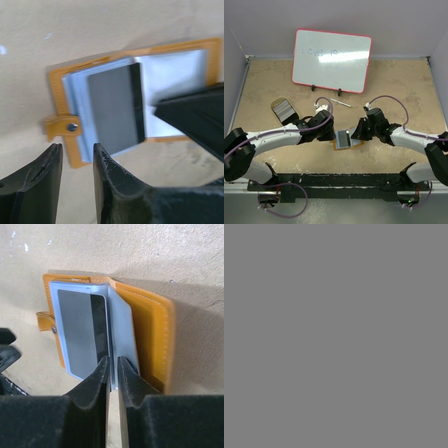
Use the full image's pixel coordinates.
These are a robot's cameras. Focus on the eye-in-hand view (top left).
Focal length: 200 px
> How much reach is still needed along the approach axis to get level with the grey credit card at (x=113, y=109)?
5.4 centimeters
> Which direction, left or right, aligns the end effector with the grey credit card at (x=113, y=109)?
right
